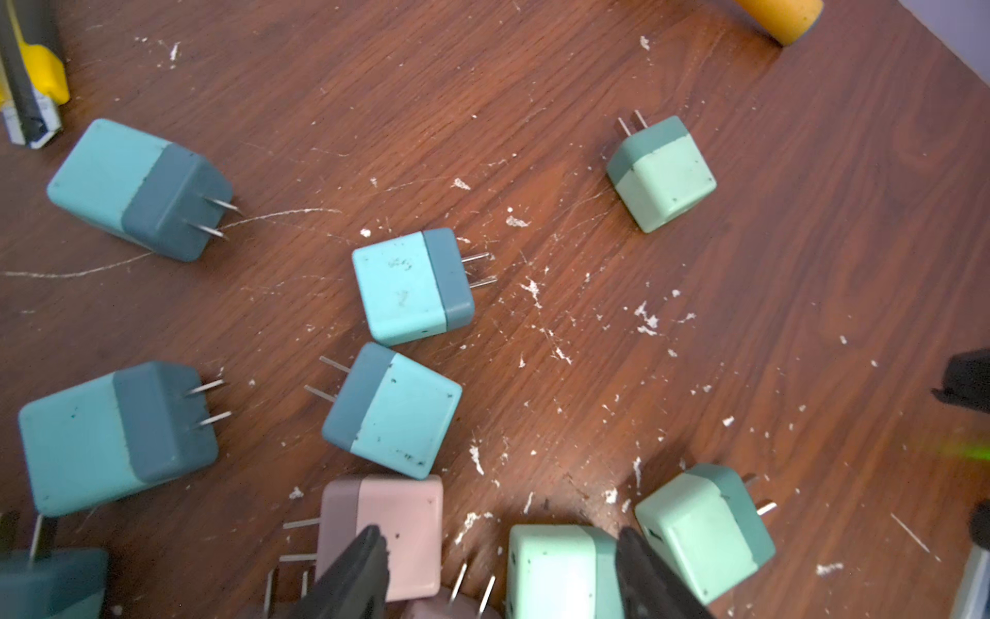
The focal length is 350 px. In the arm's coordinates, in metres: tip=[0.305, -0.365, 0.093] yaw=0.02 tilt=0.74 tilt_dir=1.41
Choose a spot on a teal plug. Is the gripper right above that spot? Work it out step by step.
Teal plug: pixel (393, 407)
Spot straight below the gripper: (471, 493)
Error right in the picture ≈ -0.034 m
Error up in the picture ≈ 0.035 m
Picture right, in the arm's axes = (cos(yaw), sin(yaw)) = (cos(0.02), sin(0.02)) = (1.000, 0.020)
Picture up, in the arm's axes = (-sin(yaw), cos(yaw)) = (-0.020, 1.000)
Move = error right × picture right + error up × picture up = -0.034 × (1.000, 0.020) + 0.035 × (-0.020, 1.000) = (-0.035, 0.034) m
New position = tip + move = (0.305, -0.365) + (-0.035, 0.034) = (0.270, -0.331) m
Distance to move = √((-0.035)² + 0.034²) = 0.049 m
Lined up (within 0.02 m)? 0.049 ≥ 0.02, so no
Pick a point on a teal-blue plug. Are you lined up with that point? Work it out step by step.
Teal-blue plug: pixel (146, 190)
Spot straight below the gripper: (471, 493)
Error right in the picture ≈ -0.136 m
Error up in the picture ≈ 0.114 m
Picture right, in the arm's axes = (cos(yaw), sin(yaw)) = (cos(0.02), sin(0.02)) = (1.000, 0.020)
Picture up, in the arm's axes = (-sin(yaw), cos(yaw)) = (-0.020, 1.000)
Move = error right × picture right + error up × picture up = -0.136 × (1.000, 0.020) + 0.114 × (-0.020, 1.000) = (-0.138, 0.111) m
New position = tip + move = (0.305, -0.365) + (-0.138, 0.111) = (0.167, -0.254) m
Distance to move = √((-0.138)² + 0.111²) = 0.177 m
Lined up (within 0.02 m)? 0.177 ≥ 0.02, so no
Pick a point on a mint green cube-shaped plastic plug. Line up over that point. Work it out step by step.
Mint green cube-shaped plastic plug: pixel (661, 177)
Spot straight below the gripper: (471, 493)
Error right in the picture ≈ 0.095 m
Error up in the picture ≈ 0.147 m
Picture right, in the arm's axes = (cos(yaw), sin(yaw)) = (cos(0.02), sin(0.02)) = (1.000, 0.020)
Picture up, in the arm's axes = (-sin(yaw), cos(yaw)) = (-0.020, 1.000)
Move = error right × picture right + error up × picture up = 0.095 × (1.000, 0.020) + 0.147 × (-0.020, 1.000) = (0.092, 0.149) m
New position = tip + move = (0.305, -0.365) + (0.092, 0.149) = (0.397, -0.216) m
Distance to move = √(0.092² + 0.149²) = 0.175 m
Lined up before the move (within 0.02 m)? 0.175 ≥ 0.02, so no
